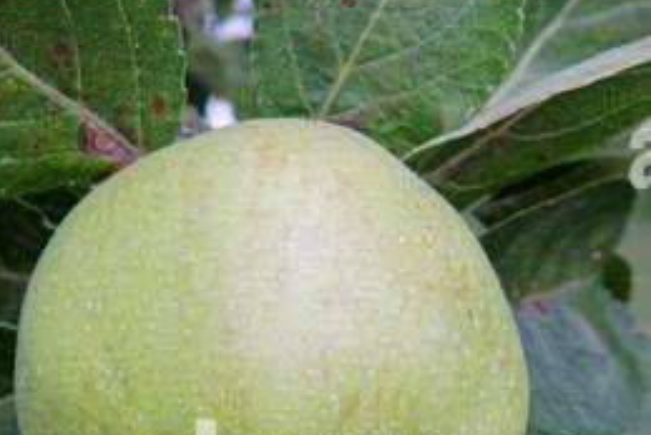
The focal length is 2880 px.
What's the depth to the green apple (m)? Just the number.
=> 0.384
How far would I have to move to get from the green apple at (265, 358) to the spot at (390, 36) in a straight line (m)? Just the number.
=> 0.083
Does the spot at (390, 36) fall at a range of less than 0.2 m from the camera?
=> no
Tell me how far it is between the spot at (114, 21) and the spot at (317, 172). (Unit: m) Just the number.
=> 0.053
